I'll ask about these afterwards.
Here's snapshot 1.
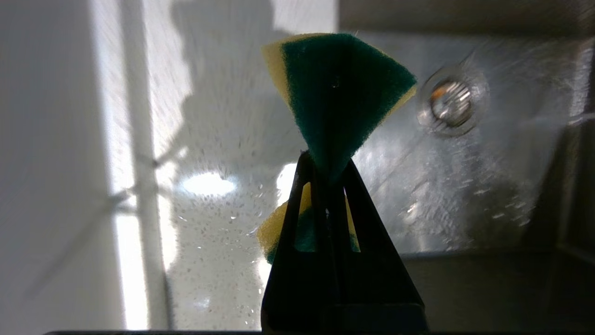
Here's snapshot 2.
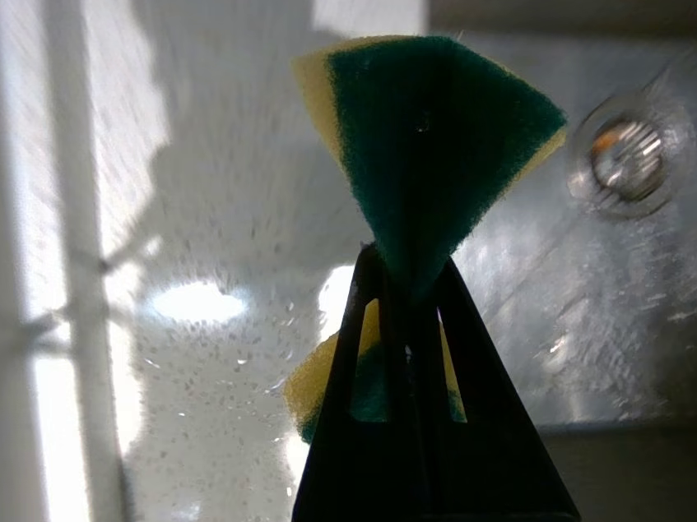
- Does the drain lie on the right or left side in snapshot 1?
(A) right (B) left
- A
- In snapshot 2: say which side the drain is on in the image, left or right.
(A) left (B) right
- B
